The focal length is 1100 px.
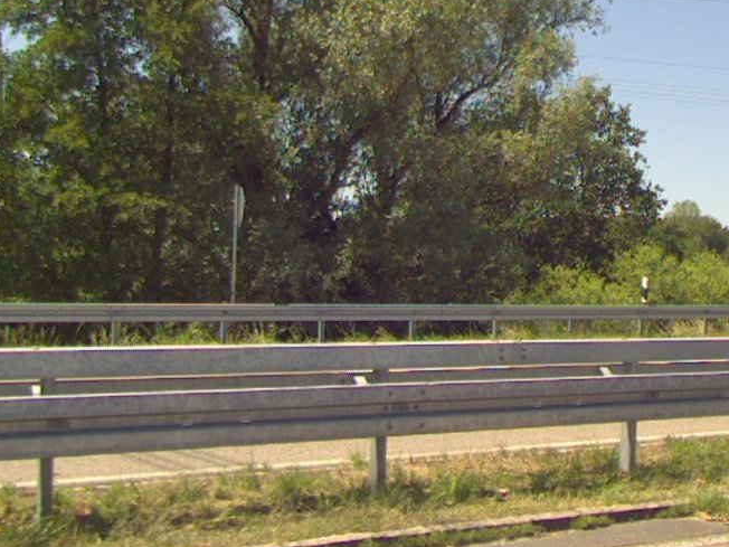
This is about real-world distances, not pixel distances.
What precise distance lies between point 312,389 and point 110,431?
1.14 metres

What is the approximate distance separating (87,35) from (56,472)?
70.6 feet

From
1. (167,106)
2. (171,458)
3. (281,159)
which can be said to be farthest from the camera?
(281,159)

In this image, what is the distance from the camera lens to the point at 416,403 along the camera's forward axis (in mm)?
6786

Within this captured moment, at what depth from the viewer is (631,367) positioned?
8004mm

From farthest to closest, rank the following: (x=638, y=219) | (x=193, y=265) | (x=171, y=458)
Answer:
1. (x=638, y=219)
2. (x=193, y=265)
3. (x=171, y=458)

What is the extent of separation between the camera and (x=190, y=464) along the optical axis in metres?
8.23

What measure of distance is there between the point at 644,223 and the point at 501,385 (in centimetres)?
4759

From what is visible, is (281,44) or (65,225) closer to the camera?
(65,225)

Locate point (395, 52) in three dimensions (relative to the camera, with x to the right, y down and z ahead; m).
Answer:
(0.85, -5.52, 28.58)

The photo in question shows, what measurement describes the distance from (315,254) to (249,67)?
19.4ft

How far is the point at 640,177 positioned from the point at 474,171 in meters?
25.7

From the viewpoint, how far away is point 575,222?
5700 cm

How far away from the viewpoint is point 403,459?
25.6 ft

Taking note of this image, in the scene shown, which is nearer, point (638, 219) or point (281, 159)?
point (281, 159)

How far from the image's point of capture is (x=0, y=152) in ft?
86.8

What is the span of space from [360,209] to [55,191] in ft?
28.4

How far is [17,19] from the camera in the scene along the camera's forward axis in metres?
28.1

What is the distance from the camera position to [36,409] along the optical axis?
230 inches

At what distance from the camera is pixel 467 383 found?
6.88 meters

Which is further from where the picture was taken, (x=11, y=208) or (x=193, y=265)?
(x=193, y=265)

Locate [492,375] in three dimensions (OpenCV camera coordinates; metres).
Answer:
(0.92, 0.69, 7.79)

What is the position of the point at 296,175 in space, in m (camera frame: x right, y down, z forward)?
(-1.90, -2.75, 32.16)
